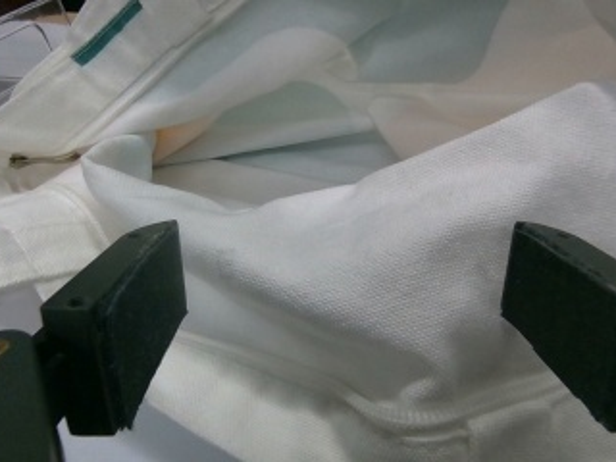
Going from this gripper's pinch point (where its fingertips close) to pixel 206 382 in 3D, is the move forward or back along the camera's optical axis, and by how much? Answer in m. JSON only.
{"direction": "forward", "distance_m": 0.025}

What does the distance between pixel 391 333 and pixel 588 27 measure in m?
0.14

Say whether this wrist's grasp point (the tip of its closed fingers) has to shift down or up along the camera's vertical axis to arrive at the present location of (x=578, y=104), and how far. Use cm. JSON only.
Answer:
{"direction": "up", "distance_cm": 4.3}

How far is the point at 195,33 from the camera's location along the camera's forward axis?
0.21 metres

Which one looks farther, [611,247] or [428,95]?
[428,95]

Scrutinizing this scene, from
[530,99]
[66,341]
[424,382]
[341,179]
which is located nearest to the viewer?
[66,341]

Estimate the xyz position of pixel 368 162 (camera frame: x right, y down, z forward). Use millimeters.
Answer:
(37, -41, 251)

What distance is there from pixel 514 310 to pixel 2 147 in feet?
0.82

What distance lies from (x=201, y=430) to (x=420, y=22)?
0.640 ft

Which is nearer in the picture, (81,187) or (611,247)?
(611,247)

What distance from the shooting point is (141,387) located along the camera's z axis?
0.257 feet

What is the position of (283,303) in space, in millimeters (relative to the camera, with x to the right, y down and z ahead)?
(-7, 20, 116)

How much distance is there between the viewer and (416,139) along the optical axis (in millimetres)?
229

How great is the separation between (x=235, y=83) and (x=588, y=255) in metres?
0.19

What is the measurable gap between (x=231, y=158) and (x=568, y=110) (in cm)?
19.8

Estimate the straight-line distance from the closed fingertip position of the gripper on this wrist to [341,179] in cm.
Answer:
13.6

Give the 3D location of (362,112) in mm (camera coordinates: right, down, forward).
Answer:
(33, -71, 248)

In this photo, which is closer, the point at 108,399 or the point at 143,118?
the point at 108,399

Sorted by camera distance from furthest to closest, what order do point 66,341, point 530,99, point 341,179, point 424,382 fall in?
point 341,179, point 530,99, point 424,382, point 66,341

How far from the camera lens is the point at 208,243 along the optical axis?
13.5cm

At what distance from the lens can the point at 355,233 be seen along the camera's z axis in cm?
11.9

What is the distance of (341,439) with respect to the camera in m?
0.12

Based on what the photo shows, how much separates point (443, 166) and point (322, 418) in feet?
0.27

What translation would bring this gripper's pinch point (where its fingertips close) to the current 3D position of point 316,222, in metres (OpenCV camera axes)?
(-0.010, -0.009, 0.017)

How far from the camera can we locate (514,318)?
88mm

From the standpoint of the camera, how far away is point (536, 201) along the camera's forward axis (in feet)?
0.34

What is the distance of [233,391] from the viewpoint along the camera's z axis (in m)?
0.13
